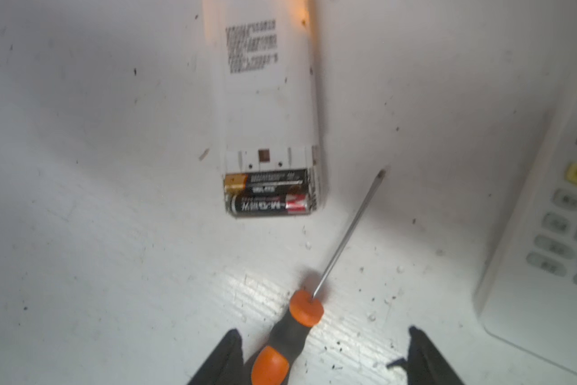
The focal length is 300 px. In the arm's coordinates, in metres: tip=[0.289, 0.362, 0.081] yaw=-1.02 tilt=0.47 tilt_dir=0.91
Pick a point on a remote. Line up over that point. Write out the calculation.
Remote: pixel (264, 61)
Going straight down, the gripper lands at: (344, 269)
Error right in the picture ≈ -0.036 m
Error up in the picture ≈ 0.098 m
Picture right, in the arm's axes = (cos(yaw), sin(yaw)) = (cos(-1.02), sin(-1.02)) = (0.523, -0.852)
Picture up, in the arm's axes = (-sin(yaw), cos(yaw)) = (0.852, 0.523)
Move = error right * picture right + error up * picture up = -0.036 * (0.523, -0.852) + 0.098 * (0.852, 0.523) = (0.065, 0.082) m
Goal = tip + move = (0.289, 0.362) + (0.065, 0.082) = (0.354, 0.444) m
Length of the move = sqrt(0.065^2 + 0.082^2) = 0.105 m
Lined up to begin with (within 0.02 m)? 0.105 >= 0.02, so no
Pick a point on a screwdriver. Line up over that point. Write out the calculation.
Screwdriver: pixel (269, 368)
Going straight down, the gripper lands at: (344, 269)
Error right in the picture ≈ -0.035 m
Error up in the picture ≈ -0.042 m
Picture right, in the arm's axes = (cos(yaw), sin(yaw)) = (cos(-1.02), sin(-1.02)) = (0.523, -0.852)
Picture up, in the arm's axes = (-sin(yaw), cos(yaw)) = (0.852, 0.523)
Move = error right * picture right + error up * picture up = -0.035 * (0.523, -0.852) + (-0.042) * (0.852, 0.523) = (-0.054, 0.008) m
Goal = tip + move = (0.289, 0.362) + (-0.054, 0.008) = (0.235, 0.370) m
Length of the move = sqrt((-0.054)^2 + 0.008^2) = 0.055 m
Lined up to begin with (within 0.02 m)? 0.055 >= 0.02, so no
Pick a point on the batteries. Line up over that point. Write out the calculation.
Batteries: pixel (267, 191)
Going straight down, the gripper lands at: (344, 269)
Error right in the picture ≈ -0.038 m
Error up in the picture ≈ 0.040 m
Picture right, in the arm's axes = (cos(yaw), sin(yaw)) = (cos(-1.02), sin(-1.02)) = (0.523, -0.852)
Picture up, in the arm's axes = (-sin(yaw), cos(yaw)) = (0.852, 0.523)
Move = error right * picture right + error up * picture up = -0.038 * (0.523, -0.852) + 0.040 * (0.852, 0.523) = (0.014, 0.053) m
Goal = tip + move = (0.289, 0.362) + (0.014, 0.053) = (0.303, 0.415) m
Length of the move = sqrt(0.014^2 + 0.053^2) = 0.055 m
Lined up to begin with (within 0.02 m)? 0.055 >= 0.02, so no
